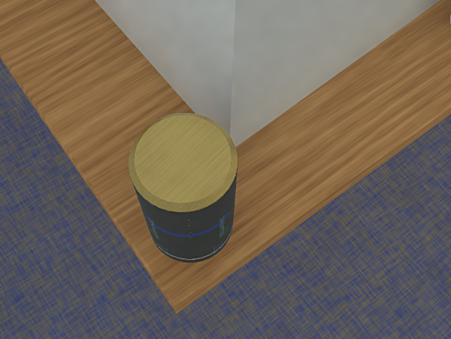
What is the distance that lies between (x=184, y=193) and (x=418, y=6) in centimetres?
31.8

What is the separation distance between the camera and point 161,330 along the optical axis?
3.465 ft

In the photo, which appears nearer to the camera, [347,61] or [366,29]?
[366,29]

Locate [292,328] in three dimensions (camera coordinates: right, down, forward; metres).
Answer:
(0.125, 0.294, 1.061)

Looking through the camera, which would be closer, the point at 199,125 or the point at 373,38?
the point at 199,125

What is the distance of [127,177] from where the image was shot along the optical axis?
1.536ft

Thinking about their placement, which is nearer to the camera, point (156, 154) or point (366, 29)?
point (156, 154)

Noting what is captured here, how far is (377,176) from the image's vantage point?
118.8 centimetres

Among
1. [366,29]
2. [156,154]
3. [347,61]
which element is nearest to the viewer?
[156,154]

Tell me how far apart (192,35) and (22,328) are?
84.5 cm

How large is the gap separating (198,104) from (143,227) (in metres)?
0.110

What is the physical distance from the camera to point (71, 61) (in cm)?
51.4

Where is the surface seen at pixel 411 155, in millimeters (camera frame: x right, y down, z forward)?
(394, -29, 1209)

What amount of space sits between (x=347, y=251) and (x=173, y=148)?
84.2 centimetres

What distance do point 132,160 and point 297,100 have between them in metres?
0.200

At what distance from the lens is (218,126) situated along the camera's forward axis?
0.352 m

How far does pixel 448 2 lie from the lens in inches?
21.52

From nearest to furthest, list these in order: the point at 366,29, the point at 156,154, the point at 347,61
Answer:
the point at 156,154, the point at 366,29, the point at 347,61

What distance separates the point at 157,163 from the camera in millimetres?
339

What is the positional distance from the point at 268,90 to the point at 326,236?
2.442 feet

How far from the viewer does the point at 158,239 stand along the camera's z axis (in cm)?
40.4

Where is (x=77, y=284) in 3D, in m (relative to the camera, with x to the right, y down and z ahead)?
(-0.283, 0.219, 1.089)

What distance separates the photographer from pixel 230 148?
0.344 meters
